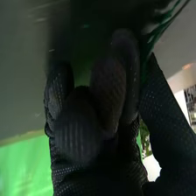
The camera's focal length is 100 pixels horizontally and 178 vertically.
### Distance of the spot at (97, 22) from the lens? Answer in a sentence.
The spot at (97, 22) is at a depth of 3 inches.

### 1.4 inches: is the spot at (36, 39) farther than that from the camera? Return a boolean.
true

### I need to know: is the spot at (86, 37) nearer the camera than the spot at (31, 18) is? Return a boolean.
false

